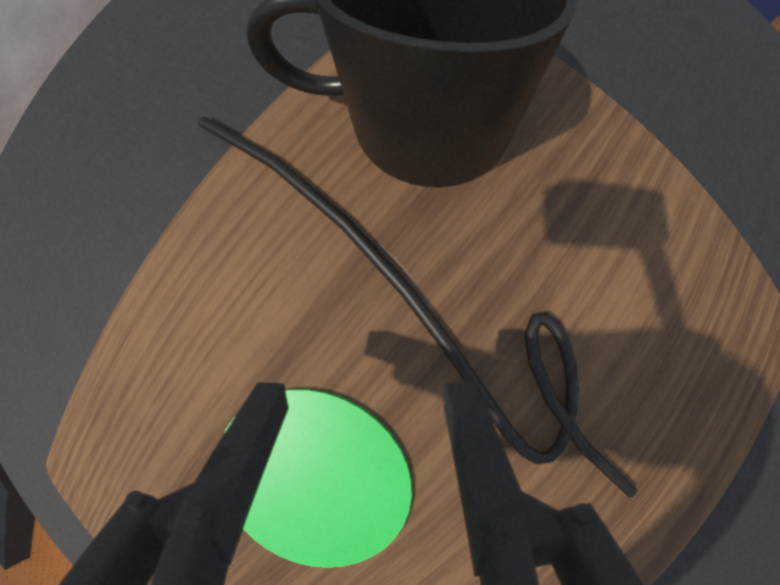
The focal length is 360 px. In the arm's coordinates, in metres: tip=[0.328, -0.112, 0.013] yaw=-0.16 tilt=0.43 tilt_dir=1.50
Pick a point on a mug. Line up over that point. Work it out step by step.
Mug: at (424, 84)
Spot straight below the gripper: (379, 375)
Error right in the picture ≈ 0.021 m
Error up in the picture ≈ 0.086 m
Picture right, in the arm's axes = (cos(yaw), sin(yaw)) = (cos(-0.16), sin(-0.16)) = (0.987, -0.159)
Picture up, in the arm's axes = (-sin(yaw), cos(yaw)) = (0.159, 0.987)
Move = error right · picture right + error up · picture up = 0.021 · (0.987, -0.159) + 0.086 · (0.159, 0.987) = (0.034, 0.082) m
New position = tip + move = (0.328, -0.112) + (0.034, 0.082) = (0.362, -0.030) m
Distance to move = √(0.034² + 0.082²) = 0.089 m
Lined up already (within 0.02 m)? 0.089 ≥ 0.02, so no
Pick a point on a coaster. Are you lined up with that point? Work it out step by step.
Coaster: at (330, 484)
Spot straight below the gripper: (379, 375)
Error right in the picture ≈ -0.024 m
Error up in the picture ≈ -0.052 m
Picture right, in the arm's axes = (cos(yaw), sin(yaw)) = (cos(-0.16), sin(-0.16)) = (0.987, -0.159)
Picture up, in the arm's axes = (-sin(yaw), cos(yaw)) = (0.159, 0.987)
Move = error right · picture right + error up · picture up = -0.024 · (0.987, -0.159) + (-0.052) · (0.159, 0.987) = (-0.032, -0.048) m
New position = tip + move = (0.328, -0.112) + (-0.032, -0.048) = (0.296, -0.160) m
Distance to move = √((-0.032)² + (-0.048)²) = 0.058 m
Lined up (within 0.02 m)? 0.058 ≥ 0.02, so no
